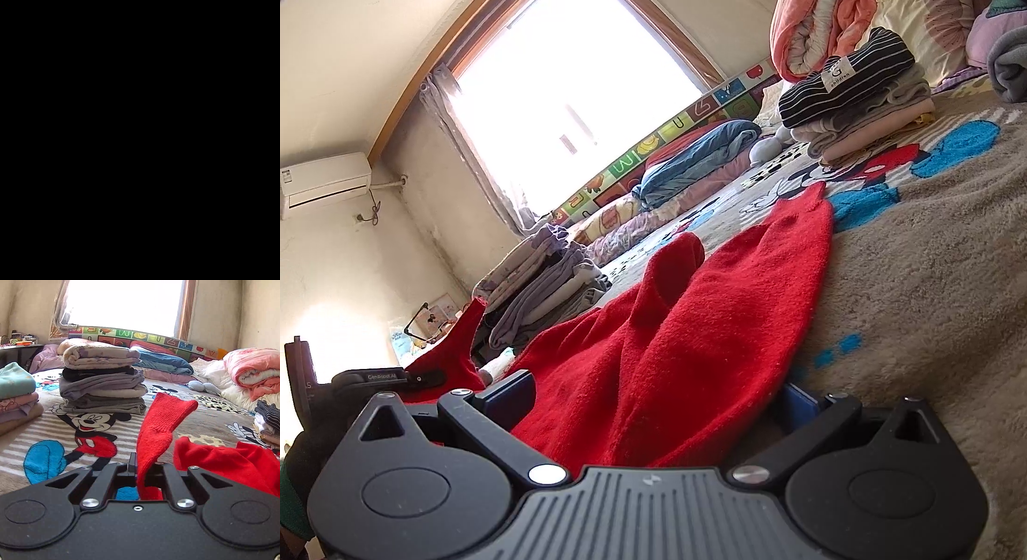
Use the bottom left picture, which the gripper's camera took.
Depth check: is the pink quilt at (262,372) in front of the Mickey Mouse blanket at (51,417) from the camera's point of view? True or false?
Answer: false
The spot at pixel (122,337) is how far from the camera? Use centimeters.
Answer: 149.7
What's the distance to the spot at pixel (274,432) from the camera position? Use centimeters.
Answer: 44.1
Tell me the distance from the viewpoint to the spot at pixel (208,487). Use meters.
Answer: 0.069
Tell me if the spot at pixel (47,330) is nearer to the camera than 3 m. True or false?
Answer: true
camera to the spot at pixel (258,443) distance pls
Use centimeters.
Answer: 43.7
